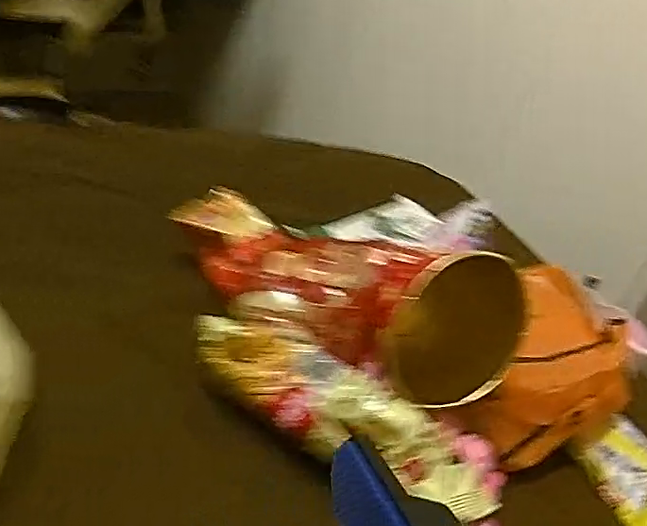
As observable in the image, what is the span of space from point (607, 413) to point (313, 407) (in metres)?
0.199

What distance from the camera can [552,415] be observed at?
0.936ft

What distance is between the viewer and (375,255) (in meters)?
0.289

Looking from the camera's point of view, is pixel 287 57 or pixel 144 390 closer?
pixel 144 390

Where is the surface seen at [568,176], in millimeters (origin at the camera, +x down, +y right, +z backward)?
(-120, 347, -751)

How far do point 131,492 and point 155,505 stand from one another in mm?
10

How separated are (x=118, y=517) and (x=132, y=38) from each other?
1.117m

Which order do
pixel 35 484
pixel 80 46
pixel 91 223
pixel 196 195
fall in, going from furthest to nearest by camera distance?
pixel 80 46, pixel 196 195, pixel 91 223, pixel 35 484

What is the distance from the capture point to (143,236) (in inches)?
13.26

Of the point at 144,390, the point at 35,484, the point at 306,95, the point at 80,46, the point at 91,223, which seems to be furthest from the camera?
the point at 306,95

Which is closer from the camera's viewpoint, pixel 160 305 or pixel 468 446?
pixel 468 446

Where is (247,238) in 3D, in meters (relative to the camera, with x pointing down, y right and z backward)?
(-0.014, -0.043, -0.328)

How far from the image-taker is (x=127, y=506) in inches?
7.53

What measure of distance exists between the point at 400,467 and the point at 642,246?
579mm

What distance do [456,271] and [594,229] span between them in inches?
22.31

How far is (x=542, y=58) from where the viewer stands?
759 mm

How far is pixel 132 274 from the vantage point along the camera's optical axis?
0.304 metres

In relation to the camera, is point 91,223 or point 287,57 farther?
point 287,57

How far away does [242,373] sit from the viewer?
0.237 metres

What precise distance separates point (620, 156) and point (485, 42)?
286 millimetres

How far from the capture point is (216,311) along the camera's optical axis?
1.000ft

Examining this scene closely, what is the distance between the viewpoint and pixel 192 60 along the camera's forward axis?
1696mm

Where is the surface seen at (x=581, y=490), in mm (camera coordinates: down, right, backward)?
(127, 164, -306)
